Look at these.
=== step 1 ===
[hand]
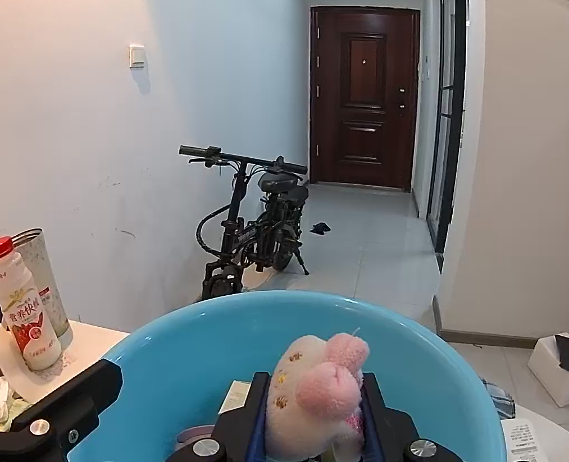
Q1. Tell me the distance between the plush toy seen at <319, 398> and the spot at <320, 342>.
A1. Just about 24 mm.

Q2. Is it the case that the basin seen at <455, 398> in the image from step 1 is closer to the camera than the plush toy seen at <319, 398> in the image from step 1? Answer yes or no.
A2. no

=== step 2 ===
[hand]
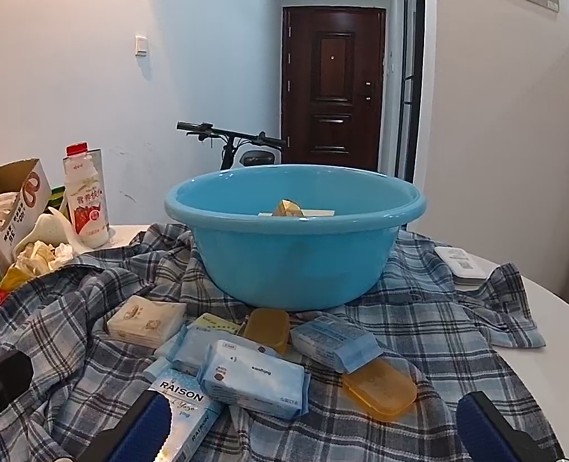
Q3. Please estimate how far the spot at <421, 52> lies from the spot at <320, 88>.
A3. roughly 1888 mm

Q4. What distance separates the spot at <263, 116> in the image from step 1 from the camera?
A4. The depth is 2472 mm.

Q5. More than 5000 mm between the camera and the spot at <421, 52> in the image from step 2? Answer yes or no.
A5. no

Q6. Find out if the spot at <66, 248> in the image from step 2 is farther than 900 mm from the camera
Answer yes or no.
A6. no

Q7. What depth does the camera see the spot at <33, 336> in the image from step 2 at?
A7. Depth: 273 mm.

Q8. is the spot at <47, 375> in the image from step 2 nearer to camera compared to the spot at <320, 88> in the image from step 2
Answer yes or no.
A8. yes

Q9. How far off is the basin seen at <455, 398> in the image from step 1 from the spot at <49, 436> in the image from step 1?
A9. Somewhere around 244 mm.

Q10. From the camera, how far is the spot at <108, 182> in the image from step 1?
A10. 1094 mm or so.

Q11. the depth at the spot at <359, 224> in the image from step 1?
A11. The spot at <359, 224> in the image from step 1 sits about 2882 mm away.

